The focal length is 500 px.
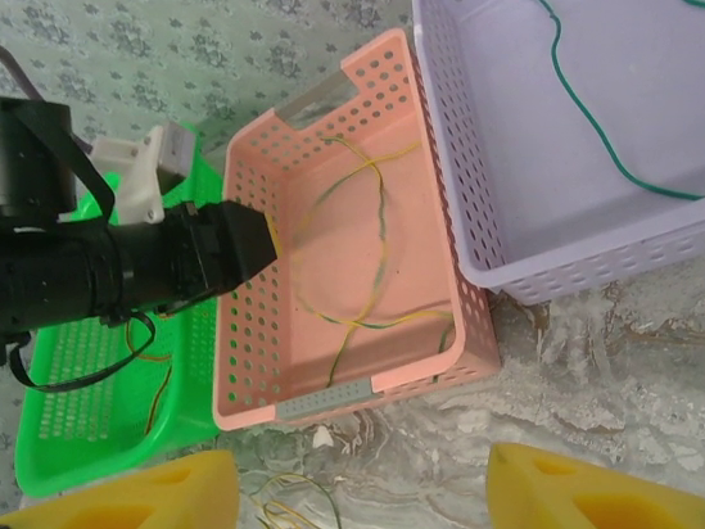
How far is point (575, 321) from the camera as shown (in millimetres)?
325

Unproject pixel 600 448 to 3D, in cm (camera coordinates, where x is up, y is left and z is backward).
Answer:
(-10.9, -14.6, -28.9)

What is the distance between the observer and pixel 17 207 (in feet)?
0.811

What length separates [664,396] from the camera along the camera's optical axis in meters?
0.280

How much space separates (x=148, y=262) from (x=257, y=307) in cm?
15.0

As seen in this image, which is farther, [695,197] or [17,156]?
[695,197]

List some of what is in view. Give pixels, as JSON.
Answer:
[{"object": "orange cable", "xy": [148, 357]}]

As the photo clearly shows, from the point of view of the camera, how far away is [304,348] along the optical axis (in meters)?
0.454

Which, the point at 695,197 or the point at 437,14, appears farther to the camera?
the point at 437,14

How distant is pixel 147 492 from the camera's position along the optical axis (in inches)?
2.87

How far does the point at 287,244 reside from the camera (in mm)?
517

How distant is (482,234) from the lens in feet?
1.082

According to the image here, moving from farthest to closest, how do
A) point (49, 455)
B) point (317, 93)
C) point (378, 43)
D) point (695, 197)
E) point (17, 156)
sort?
point (49, 455)
point (317, 93)
point (378, 43)
point (695, 197)
point (17, 156)

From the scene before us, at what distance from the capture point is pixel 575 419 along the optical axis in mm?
303

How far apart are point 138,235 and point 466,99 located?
28.3 centimetres

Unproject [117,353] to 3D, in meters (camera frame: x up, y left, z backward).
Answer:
(-0.112, 0.293, -0.622)

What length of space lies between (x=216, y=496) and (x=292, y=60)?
1.963ft

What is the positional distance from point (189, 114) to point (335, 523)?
54.1 cm
